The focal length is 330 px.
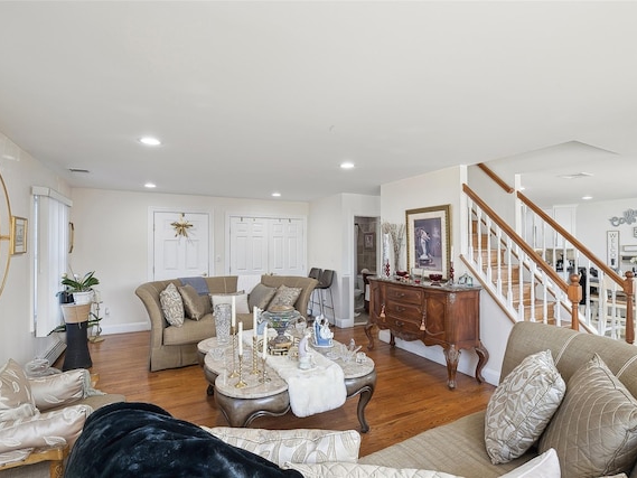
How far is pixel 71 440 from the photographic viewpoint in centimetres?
144

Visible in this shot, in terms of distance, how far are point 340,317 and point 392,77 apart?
14.8 feet

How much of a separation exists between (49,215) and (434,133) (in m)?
3.89

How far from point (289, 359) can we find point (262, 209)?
4265 millimetres

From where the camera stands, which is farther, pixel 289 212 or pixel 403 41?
pixel 289 212

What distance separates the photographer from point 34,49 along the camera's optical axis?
145 cm

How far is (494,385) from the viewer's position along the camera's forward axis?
3.25m

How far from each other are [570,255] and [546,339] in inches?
283

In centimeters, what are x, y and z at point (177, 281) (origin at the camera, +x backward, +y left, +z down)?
(-445, 190, 58)

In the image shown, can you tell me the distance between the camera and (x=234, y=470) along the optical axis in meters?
0.62

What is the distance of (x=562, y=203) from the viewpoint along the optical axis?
7.05 meters

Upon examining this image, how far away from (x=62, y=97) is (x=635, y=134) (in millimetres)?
4087

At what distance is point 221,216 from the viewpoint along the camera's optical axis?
5990mm

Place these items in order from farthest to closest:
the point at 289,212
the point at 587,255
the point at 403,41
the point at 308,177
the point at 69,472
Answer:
the point at 289,212 > the point at 308,177 > the point at 587,255 > the point at 403,41 > the point at 69,472

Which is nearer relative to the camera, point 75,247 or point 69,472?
point 69,472

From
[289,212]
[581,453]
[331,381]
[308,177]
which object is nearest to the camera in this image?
[581,453]

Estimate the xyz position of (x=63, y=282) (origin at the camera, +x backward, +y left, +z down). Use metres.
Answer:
(-3.60, 2.80, 0.48)

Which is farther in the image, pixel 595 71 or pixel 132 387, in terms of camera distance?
pixel 132 387

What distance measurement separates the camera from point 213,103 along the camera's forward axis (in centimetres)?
201

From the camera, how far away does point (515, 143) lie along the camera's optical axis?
282cm

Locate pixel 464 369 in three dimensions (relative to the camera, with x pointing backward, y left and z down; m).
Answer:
(-3.63, -1.60, 1.44)

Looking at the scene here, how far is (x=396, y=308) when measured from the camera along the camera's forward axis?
383 cm

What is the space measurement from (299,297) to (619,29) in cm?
379
